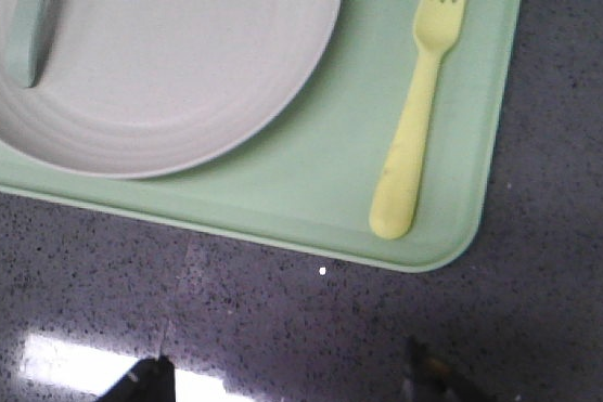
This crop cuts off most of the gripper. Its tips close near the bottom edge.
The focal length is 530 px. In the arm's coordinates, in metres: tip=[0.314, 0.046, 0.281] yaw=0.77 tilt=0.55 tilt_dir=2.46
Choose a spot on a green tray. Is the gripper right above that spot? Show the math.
Green tray: pixel (294, 189)
Going straight down, the gripper lands at: (310, 368)
Error right in the image ≈ -0.006 m
Error up in the image ≈ 0.095 m
Image right, in the arm's axes = (cos(yaw), sin(yaw)) = (cos(0.77), sin(0.77)) = (0.718, 0.696)
Image up, in the arm's axes = (-sin(yaw), cos(yaw)) = (-0.696, 0.718)
Move = error right × image right + error up × image up = -0.006 × (0.718, 0.696) + 0.095 × (-0.696, 0.718) = (-0.070, 0.064) m
Goal = tip + move = (0.314, 0.046) + (-0.070, 0.064) = (0.244, 0.110) m
Distance to move = √((-0.070)² + 0.064²) = 0.095 m
Lined up (within 0.02 m)? 0.095 ≥ 0.02, so no
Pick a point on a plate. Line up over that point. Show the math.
Plate: pixel (152, 87)
Going straight down, the gripper lands at: (310, 368)
Error right in the image ≈ -0.083 m
Error up in the image ≈ 0.156 m
Image right, in the arm's axes = (cos(yaw), sin(yaw)) = (cos(0.77), sin(0.77)) = (0.718, 0.696)
Image up, in the arm's axes = (-sin(yaw), cos(yaw)) = (-0.696, 0.718)
Move = error right × image right + error up × image up = -0.083 × (0.718, 0.696) + 0.156 × (-0.696, 0.718) = (-0.168, 0.054) m
Goal = tip + move = (0.314, 0.046) + (-0.168, 0.054) = (0.146, 0.100) m
Distance to move = √((-0.168)² + 0.054²) = 0.176 m
Lined up before the move (within 0.02 m)? 0.176 ≥ 0.02, so no
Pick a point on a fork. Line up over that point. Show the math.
Fork: pixel (438, 16)
Going straight down, the gripper lands at: (310, 368)
Error right in the image ≈ 0.076 m
Error up in the image ≈ 0.186 m
Image right, in the arm's axes = (cos(yaw), sin(yaw)) = (cos(0.77), sin(0.77)) = (0.718, 0.696)
Image up, in the arm's axes = (-sin(yaw), cos(yaw)) = (-0.696, 0.718)
Move = error right × image right + error up × image up = 0.076 × (0.718, 0.696) + 0.186 × (-0.696, 0.718) = (-0.075, 0.186) m
Goal = tip + move = (0.314, 0.046) + (-0.075, 0.186) = (0.239, 0.232) m
Distance to move = √((-0.075)² + 0.186²) = 0.201 m
Lined up before the move (within 0.02 m)? 0.201 ≥ 0.02, so no
